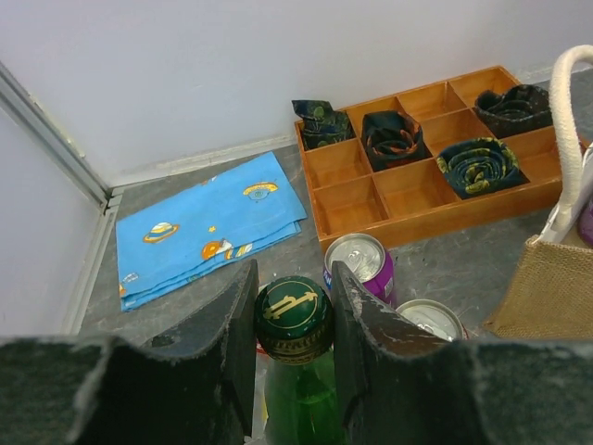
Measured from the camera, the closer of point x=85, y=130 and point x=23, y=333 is point x=23, y=333.
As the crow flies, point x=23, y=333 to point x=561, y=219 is 0.632 meters.
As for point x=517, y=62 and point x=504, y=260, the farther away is point x=517, y=62.
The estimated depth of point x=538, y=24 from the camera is 0.546 meters.
